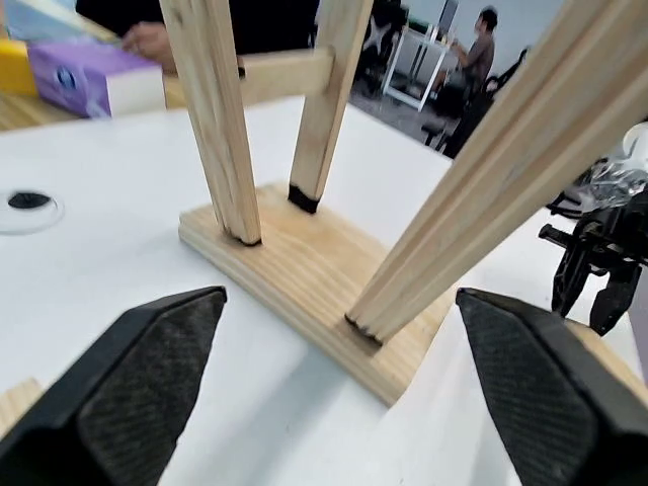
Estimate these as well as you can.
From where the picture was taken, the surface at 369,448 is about 8 in away.
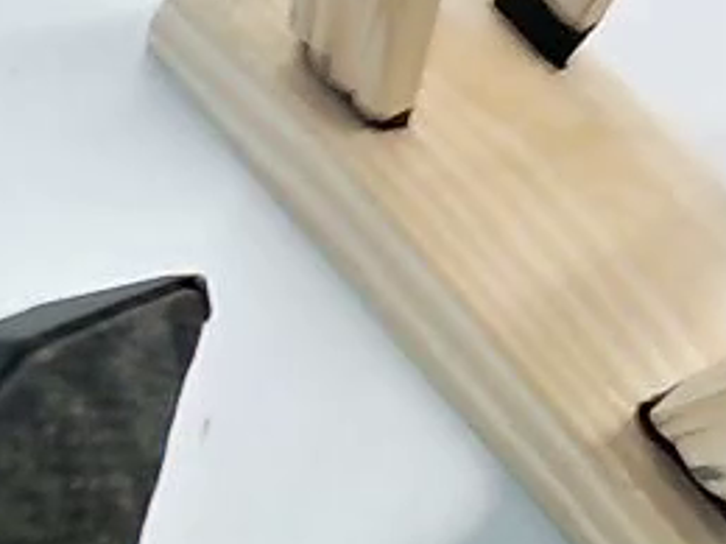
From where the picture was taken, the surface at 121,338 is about 3 in away.
